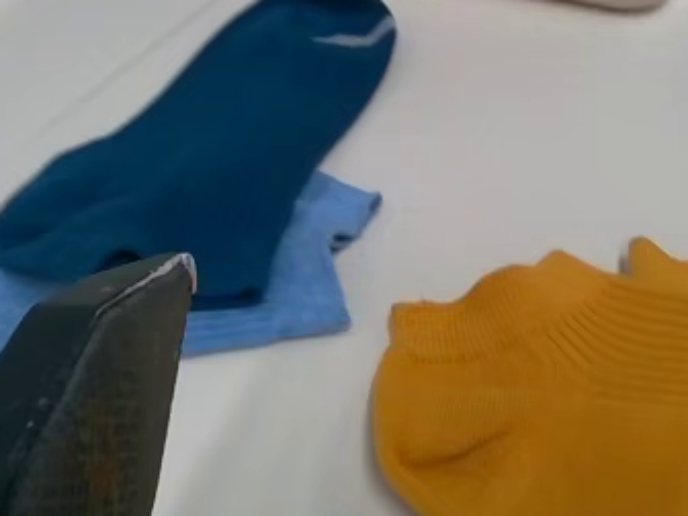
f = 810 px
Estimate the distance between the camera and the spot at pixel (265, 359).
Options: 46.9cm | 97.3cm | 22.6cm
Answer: 22.6cm
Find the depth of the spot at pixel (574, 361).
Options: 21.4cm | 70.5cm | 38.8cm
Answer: 21.4cm
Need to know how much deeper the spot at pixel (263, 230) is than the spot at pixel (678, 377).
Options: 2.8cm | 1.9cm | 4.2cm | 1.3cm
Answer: 4.2cm
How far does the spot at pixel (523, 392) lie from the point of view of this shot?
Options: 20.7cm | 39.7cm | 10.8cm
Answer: 20.7cm
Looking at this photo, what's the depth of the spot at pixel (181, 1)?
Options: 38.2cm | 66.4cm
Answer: 38.2cm
